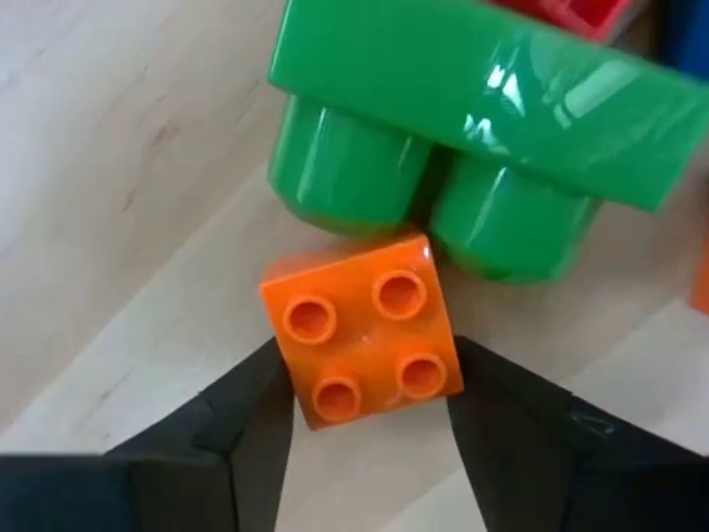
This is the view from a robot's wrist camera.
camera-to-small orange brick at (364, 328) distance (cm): 8.9
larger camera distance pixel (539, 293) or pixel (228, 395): pixel (539, 293)
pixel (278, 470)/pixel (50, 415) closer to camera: pixel (278, 470)
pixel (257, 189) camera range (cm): 10.4
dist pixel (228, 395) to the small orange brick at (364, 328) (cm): 2.8
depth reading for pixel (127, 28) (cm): 9.4
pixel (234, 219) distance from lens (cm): 10.5
